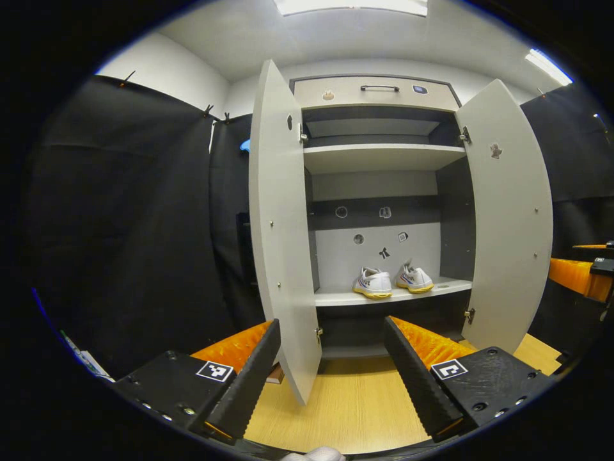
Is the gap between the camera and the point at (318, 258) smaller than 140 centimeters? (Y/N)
Y
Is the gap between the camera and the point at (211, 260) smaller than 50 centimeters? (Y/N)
N
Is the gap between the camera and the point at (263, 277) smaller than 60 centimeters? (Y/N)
Y
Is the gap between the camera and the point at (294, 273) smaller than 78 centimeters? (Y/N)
Y
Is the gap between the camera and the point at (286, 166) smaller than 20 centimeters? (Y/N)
N
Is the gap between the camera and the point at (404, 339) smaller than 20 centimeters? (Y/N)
Y
